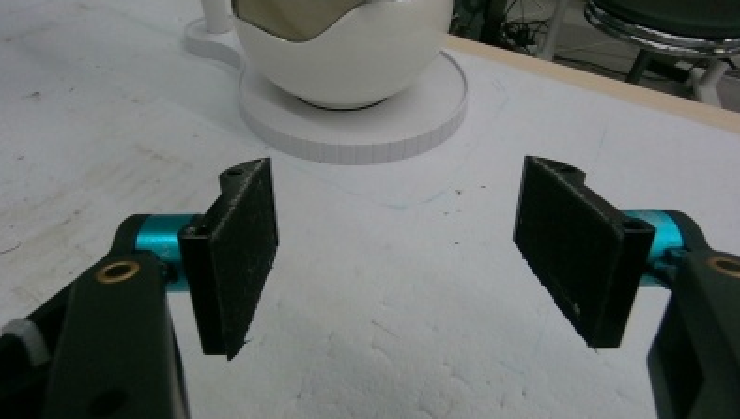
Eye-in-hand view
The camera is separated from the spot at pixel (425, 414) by 15 cm.
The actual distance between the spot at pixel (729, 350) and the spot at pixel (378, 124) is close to 22 cm.
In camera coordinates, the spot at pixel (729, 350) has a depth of 6 cm.
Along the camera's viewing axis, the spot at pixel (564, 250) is 9 cm out.
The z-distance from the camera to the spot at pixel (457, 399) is 16 cm.
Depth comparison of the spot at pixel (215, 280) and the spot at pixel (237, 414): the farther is the spot at pixel (237, 414).
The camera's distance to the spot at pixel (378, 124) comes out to 26 cm.
